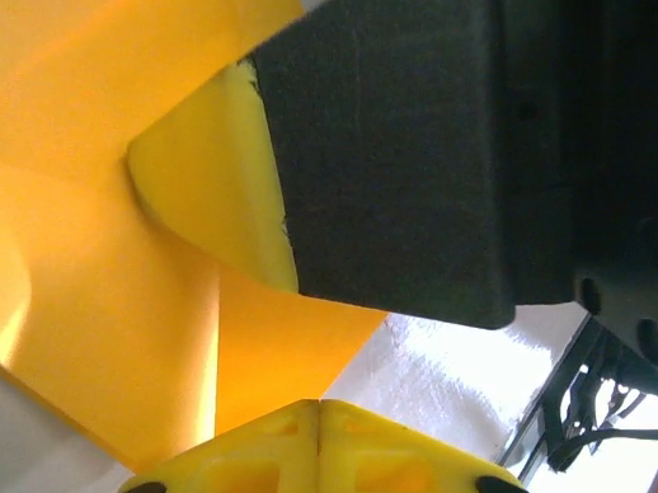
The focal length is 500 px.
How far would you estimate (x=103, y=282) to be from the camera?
0.313 ft

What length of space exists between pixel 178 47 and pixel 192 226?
0.04 meters

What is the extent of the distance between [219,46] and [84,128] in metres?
0.03

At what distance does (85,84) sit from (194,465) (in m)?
0.07

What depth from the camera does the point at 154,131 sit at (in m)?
0.08

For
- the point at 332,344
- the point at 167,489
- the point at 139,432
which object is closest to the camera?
the point at 167,489

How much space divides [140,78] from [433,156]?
0.06 metres

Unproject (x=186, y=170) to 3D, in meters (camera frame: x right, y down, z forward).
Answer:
(-0.023, -0.012, 0.080)

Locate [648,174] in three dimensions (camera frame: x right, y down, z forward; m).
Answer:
(0.041, -0.009, 0.065)

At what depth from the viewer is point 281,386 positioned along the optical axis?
0.13 m

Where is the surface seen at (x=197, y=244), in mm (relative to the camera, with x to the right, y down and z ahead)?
(-23, 0, 86)

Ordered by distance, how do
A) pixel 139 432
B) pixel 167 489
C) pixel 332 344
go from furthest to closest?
pixel 332 344, pixel 139 432, pixel 167 489

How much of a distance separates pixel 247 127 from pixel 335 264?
0.078 feet

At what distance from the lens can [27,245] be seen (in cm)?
8.5

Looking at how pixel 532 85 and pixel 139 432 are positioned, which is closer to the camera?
pixel 532 85

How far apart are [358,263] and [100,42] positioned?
0.06m

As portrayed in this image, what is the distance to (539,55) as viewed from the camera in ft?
0.23

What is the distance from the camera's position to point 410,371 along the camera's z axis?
18.1 cm

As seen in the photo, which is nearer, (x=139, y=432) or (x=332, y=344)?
(x=139, y=432)

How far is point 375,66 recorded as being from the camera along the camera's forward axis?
0.06m

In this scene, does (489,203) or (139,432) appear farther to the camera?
(139,432)

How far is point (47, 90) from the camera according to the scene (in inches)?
3.27

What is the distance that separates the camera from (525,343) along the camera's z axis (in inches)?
9.96
